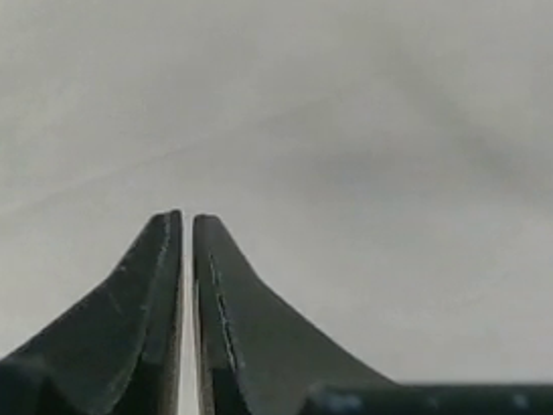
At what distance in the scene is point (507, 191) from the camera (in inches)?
7.26

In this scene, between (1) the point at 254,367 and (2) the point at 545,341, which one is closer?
(1) the point at 254,367

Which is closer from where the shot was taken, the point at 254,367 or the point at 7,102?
the point at 254,367

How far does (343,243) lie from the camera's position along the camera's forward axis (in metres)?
0.194

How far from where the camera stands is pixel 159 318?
0.094 m

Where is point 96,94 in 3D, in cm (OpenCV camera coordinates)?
(-4.2, -2.6, 18.1)

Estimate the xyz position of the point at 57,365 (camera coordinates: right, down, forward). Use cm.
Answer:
(-2.2, 1.6, 7.8)

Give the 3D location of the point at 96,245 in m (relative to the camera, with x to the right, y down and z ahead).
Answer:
(-0.046, 0.010, 0.201)

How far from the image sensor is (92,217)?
0.646ft

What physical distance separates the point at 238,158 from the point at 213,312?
0.092 metres

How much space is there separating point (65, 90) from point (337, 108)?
0.063 meters

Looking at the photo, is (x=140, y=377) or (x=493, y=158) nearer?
(x=140, y=377)

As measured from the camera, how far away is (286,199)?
190 millimetres

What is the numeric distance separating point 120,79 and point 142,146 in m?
0.017

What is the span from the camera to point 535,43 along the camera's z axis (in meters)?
0.168

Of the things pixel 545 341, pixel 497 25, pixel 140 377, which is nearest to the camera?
pixel 140 377

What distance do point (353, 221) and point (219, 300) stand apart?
0.311 ft

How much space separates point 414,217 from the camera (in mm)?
190

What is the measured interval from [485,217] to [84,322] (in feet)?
0.390

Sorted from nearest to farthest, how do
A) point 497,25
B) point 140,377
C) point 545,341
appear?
point 140,377
point 497,25
point 545,341

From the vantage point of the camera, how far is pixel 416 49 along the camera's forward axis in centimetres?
17.0

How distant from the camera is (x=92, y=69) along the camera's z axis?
0.178m
